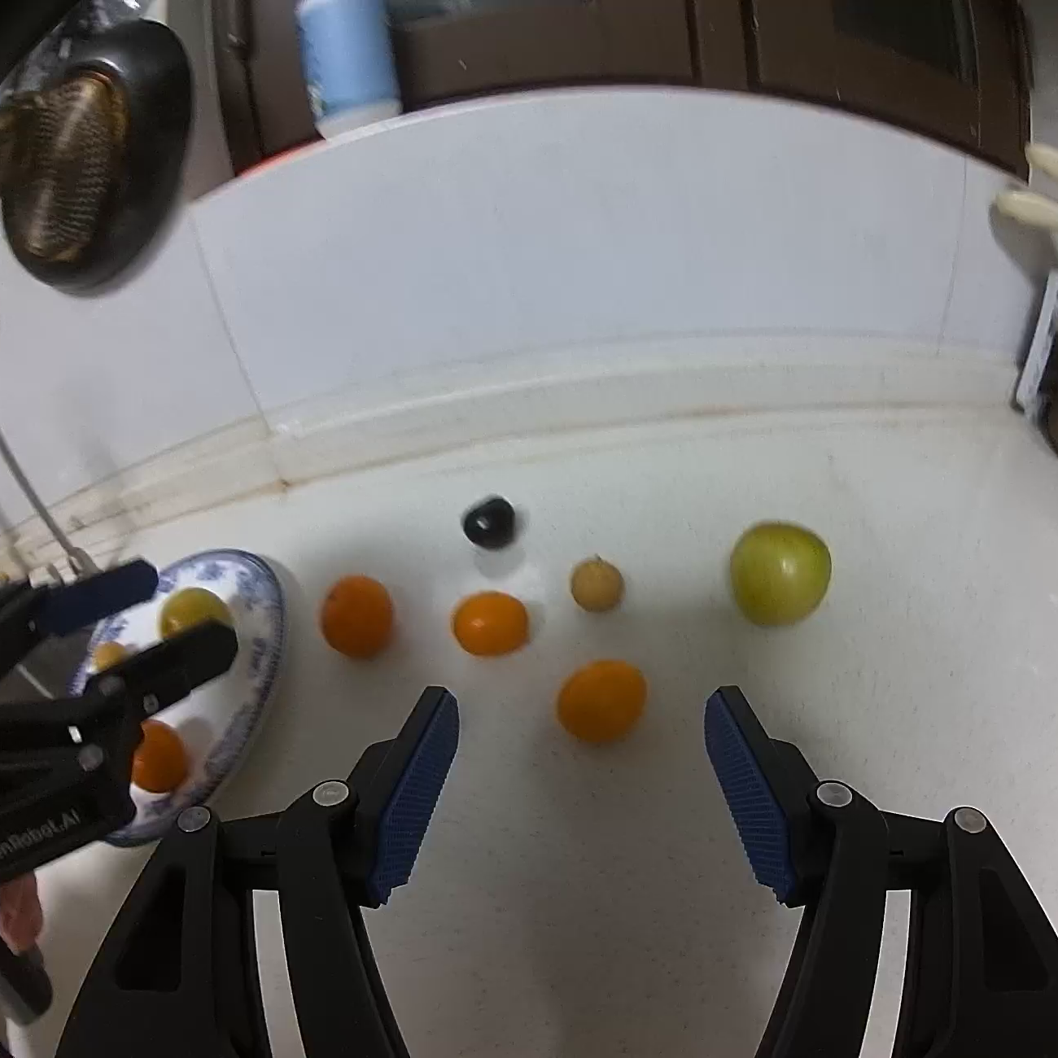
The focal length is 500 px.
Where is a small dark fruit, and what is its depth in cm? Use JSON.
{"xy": [490, 523], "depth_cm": 27.0}
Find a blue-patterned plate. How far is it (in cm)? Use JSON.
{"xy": [218, 718], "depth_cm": 20.7}
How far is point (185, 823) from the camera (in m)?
0.056
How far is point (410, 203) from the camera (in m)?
0.241
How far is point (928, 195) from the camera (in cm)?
24.0
